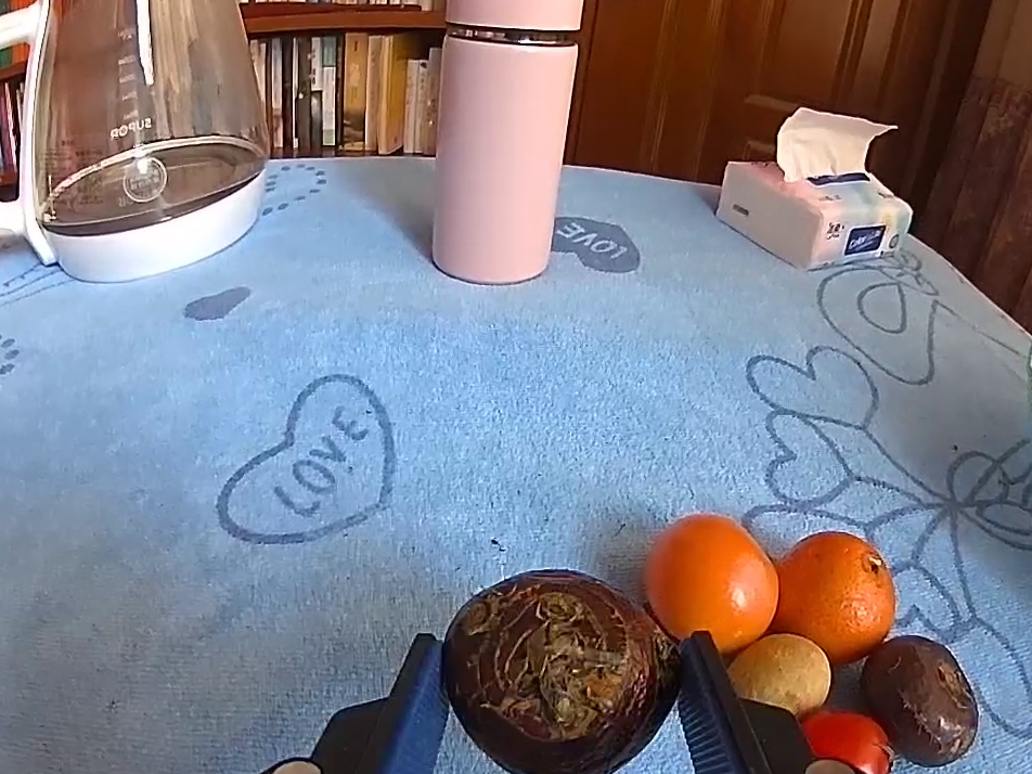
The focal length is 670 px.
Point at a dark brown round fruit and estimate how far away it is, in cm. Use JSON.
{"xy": [559, 675], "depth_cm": 10.7}
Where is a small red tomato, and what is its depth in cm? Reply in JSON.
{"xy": [854, 739], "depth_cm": 14.4}
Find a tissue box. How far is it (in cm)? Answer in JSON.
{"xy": [825, 221], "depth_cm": 38.5}
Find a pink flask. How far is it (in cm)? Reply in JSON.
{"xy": [505, 93], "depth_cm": 26.6}
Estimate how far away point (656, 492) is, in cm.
23.2
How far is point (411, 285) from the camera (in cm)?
31.5
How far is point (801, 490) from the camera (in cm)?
24.2
